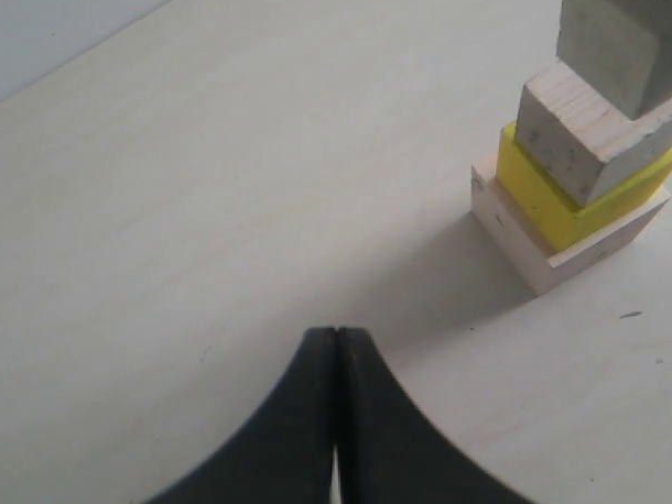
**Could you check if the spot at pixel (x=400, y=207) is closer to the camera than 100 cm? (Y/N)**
Y

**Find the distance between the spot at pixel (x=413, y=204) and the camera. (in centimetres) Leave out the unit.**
43.0

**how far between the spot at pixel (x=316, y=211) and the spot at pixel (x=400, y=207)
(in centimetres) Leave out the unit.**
6.9

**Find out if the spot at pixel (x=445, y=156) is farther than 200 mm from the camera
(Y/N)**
Y

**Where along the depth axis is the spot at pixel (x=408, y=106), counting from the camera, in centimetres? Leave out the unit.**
45.9

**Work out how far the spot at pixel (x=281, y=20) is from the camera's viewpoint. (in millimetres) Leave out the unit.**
522

